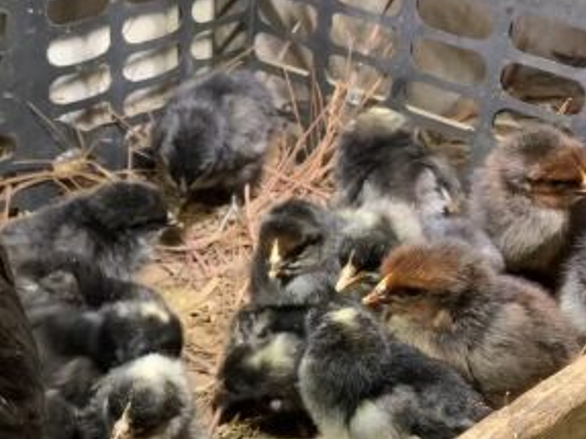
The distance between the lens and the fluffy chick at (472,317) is 69.8 centimeters.
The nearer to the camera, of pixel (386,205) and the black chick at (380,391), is the black chick at (380,391).
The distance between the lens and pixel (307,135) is 90.1 centimeters.
